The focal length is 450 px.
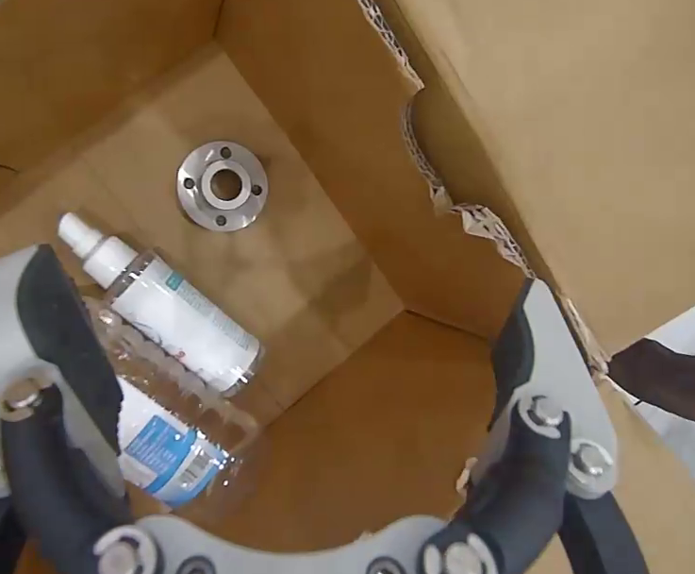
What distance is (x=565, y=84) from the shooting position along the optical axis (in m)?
0.162

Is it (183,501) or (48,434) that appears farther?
(183,501)

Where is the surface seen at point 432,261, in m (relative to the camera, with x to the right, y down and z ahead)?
(0.045, -0.013, 0.245)

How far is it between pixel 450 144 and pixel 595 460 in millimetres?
123

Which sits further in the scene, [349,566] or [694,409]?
[694,409]

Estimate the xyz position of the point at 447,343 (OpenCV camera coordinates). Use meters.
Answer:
(0.058, 0.033, 0.275)

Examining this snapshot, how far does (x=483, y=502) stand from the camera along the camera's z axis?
0.074 metres

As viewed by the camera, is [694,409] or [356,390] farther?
[694,409]

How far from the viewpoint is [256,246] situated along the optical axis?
292 millimetres

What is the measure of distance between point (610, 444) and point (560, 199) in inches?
4.37

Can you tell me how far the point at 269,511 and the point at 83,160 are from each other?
8.81 inches

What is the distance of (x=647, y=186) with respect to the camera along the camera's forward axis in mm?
183

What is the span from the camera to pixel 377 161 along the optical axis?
0.712 feet

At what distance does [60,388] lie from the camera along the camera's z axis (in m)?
0.076

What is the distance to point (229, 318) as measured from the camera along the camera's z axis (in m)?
0.292

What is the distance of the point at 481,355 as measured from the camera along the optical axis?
247mm

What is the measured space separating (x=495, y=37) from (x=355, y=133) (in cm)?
7.9
